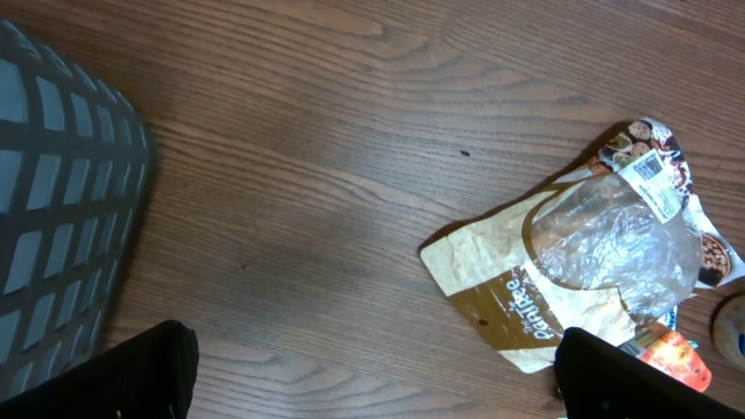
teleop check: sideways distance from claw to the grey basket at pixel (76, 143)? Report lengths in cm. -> Left: 14.3 centimeters.
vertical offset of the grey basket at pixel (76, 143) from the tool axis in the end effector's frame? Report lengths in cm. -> Up: 2.2 centimeters.
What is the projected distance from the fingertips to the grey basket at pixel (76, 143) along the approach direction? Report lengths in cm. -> 10.5 centimeters.
